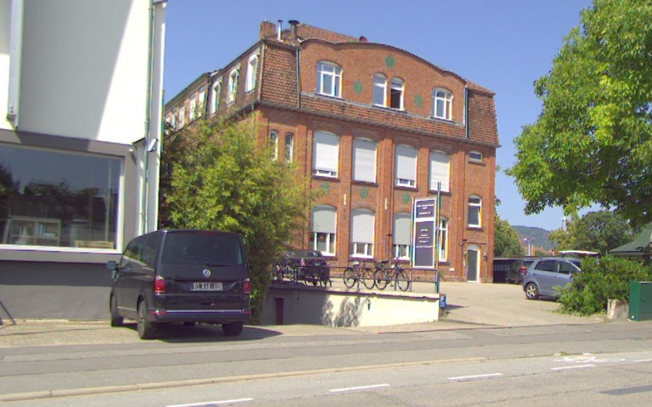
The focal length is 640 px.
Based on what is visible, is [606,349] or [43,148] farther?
[43,148]

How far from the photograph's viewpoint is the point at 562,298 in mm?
18695

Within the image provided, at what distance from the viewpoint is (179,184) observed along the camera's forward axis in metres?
16.8

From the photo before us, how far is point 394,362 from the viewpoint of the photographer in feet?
34.3

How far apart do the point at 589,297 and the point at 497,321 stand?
10.3 ft

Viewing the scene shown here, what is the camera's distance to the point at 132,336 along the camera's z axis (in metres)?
12.2

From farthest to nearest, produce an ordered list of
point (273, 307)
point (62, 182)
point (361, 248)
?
point (361, 248) → point (273, 307) → point (62, 182)

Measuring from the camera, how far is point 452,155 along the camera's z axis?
40849 mm

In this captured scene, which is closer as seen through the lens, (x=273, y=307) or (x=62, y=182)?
(x=62, y=182)

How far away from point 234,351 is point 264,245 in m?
7.00

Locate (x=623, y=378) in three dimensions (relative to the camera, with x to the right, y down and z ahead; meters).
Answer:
(4.29, 2.42, 8.82)

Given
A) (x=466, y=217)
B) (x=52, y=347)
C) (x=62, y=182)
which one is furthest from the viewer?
(x=466, y=217)

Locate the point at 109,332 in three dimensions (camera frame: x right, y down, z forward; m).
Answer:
(-4.27, 2.48, 12.85)

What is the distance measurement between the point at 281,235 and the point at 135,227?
3.86 metres

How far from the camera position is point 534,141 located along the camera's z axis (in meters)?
23.9

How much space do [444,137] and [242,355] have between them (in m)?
31.8

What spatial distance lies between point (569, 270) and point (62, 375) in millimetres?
14551

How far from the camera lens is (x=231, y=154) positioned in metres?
17.5

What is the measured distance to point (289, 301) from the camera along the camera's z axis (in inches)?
932

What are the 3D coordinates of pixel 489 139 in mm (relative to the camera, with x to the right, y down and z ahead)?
(10867, -4052, 42298)

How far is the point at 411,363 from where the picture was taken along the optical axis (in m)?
10.5

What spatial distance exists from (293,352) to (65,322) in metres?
6.79

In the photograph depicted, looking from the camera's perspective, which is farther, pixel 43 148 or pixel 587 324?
pixel 587 324
